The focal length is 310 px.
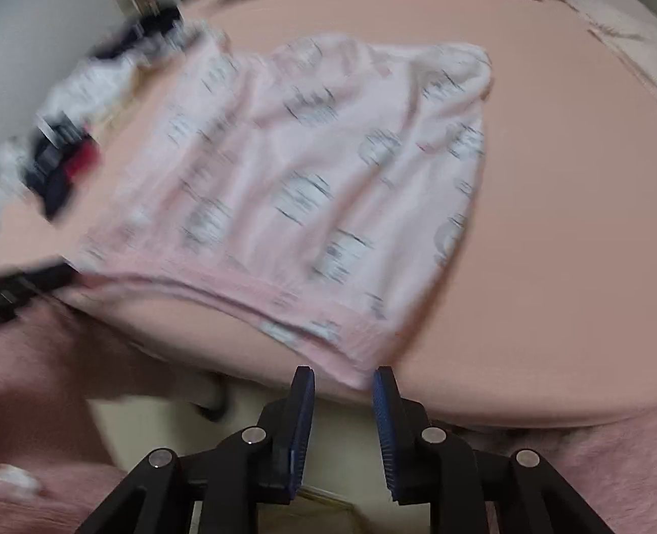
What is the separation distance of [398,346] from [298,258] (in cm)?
8.2

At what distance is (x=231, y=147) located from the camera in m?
0.27

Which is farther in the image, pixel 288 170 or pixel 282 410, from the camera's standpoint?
pixel 288 170

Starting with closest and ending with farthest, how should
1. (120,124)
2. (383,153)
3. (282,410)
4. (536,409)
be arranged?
1. (282,410)
2. (536,409)
3. (383,153)
4. (120,124)

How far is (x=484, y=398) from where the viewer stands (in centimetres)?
13.3

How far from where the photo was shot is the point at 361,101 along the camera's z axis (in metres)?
0.25

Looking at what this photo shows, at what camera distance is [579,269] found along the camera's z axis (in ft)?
0.47

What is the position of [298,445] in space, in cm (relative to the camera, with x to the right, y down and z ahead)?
(-0.8, 4.7, 7.4)

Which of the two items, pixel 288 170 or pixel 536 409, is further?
pixel 288 170

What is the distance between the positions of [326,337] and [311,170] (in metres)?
0.13

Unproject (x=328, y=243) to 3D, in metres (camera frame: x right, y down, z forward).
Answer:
(0.000, -0.015, 0.194)

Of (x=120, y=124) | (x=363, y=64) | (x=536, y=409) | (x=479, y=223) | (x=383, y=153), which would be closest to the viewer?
(x=536, y=409)

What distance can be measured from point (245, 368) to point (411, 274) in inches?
4.40

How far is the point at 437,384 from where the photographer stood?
0.14 m

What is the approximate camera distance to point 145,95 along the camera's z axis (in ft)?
1.41

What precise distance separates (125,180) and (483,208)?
370 millimetres

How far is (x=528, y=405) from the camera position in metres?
0.12

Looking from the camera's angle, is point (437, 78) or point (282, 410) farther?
point (437, 78)

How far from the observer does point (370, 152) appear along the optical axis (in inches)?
8.68

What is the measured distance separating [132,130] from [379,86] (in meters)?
0.36

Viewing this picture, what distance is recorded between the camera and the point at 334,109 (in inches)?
10.04

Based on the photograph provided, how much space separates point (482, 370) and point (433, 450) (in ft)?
0.30

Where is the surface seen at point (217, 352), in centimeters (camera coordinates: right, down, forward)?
(-7.0, 5.2, 18.3)
